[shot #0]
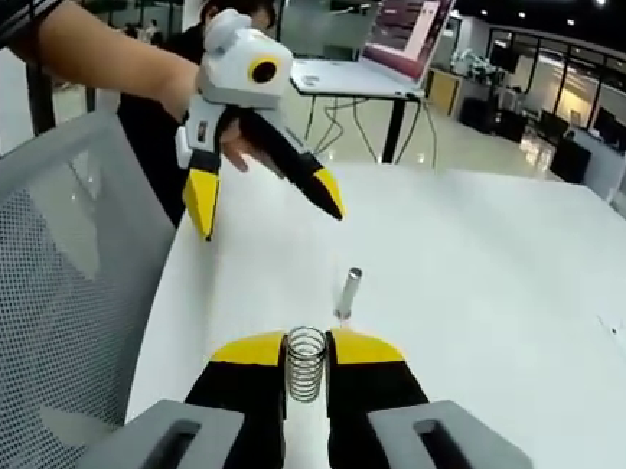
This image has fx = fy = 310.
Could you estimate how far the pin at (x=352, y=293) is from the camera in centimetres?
26.7 cm
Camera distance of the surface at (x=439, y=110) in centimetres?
430.8 cm
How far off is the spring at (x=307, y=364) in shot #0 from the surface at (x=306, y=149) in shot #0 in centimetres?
21.6 cm
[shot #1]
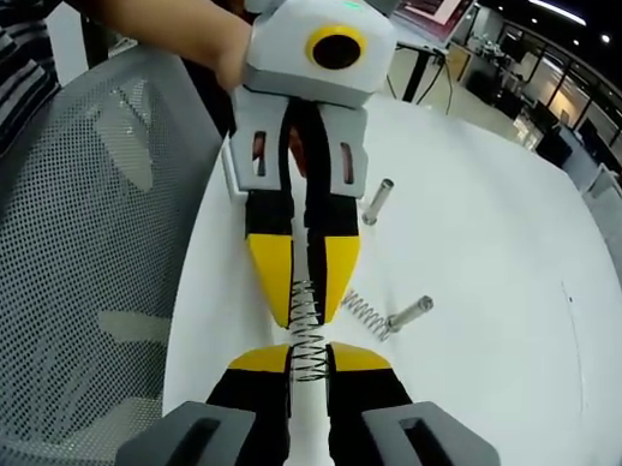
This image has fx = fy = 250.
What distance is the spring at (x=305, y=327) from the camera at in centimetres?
12.5 cm
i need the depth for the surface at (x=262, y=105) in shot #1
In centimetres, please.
12.5 cm
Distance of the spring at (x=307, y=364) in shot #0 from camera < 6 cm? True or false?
false
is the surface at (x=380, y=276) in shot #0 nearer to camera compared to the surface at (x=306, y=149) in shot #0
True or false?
false
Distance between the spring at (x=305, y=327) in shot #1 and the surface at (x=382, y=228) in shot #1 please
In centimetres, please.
17.3 cm
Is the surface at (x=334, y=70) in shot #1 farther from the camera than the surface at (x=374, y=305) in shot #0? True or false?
false
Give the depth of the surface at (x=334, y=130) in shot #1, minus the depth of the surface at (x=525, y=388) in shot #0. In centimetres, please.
-8.3 cm
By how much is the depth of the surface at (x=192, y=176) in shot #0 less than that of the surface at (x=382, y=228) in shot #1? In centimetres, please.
7.3 cm
